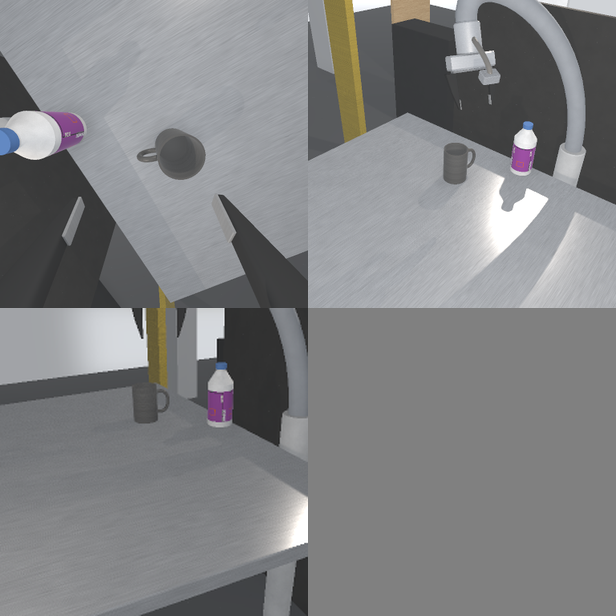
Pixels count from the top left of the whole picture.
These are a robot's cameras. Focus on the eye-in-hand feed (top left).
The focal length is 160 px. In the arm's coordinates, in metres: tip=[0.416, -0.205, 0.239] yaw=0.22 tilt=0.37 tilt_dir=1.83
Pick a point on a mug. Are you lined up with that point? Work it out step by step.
Mug: at (176, 154)
Where the gripper would land: (147, 142)
Offset right in the picture ≈ 0.061 m
Offset up in the picture ≈ -0.026 m
Picture right, in the arm's axes = (cos(yaw), sin(yaw)) = (cos(0.22), sin(0.22)) = (0.976, 0.218)
Picture up, in the arm's axes = (-sin(yaw), cos(yaw)) = (-0.218, 0.976)
Move = offset right × picture right + offset up × picture up = 0.061 × (0.976, 0.218) + (-0.026) × (-0.218, 0.976) = (0.065, -0.012) m
New position = tip + move = (0.416, -0.205) + (0.065, -0.012) = (0.481, -0.217) m
Distance to move = √(0.065² + (-0.012)²) = 0.066 m
Lined up (within 0.02 m)? 0.066 ≥ 0.02, so no
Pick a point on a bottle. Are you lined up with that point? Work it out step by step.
Bottle: at (36, 134)
Where the gripper would land: (147, 142)
Offset right in the picture ≈ -0.144 m
Offset up in the picture ≈ 0.038 m
Picture right, in the arm's axes = (cos(yaw), sin(yaw)) = (cos(0.22), sin(0.22)) = (0.976, 0.218)
Picture up, in the arm's axes = (-sin(yaw), cos(yaw)) = (-0.218, 0.976)
Move = offset right × picture right + offset up × picture up = -0.144 × (0.976, 0.218) + 0.038 × (-0.218, 0.976) = (-0.149, 0.006) m
New position = tip + move = (0.416, -0.205) + (-0.149, 0.006) = (0.267, -0.199) m
Distance to move = √((-0.149)² + 0.006²) = 0.149 m
Lined up (within 0.02 m)? 0.149 ≥ 0.02, so no
